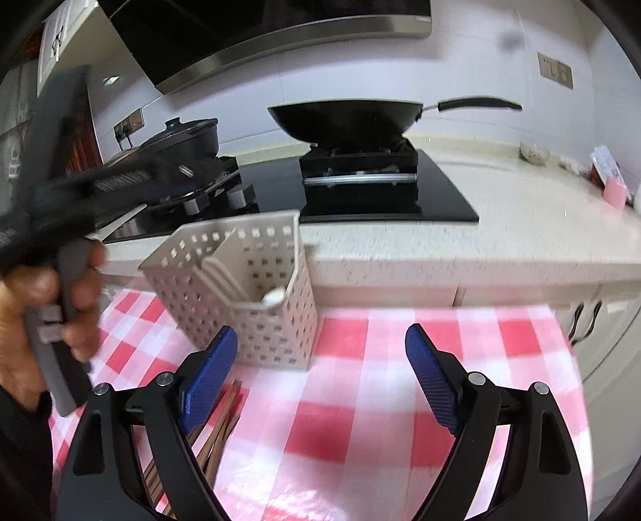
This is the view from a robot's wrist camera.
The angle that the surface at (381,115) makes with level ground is 62°.
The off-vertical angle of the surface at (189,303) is 1°.
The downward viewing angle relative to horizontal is 34°.
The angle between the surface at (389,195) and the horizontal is 1°.
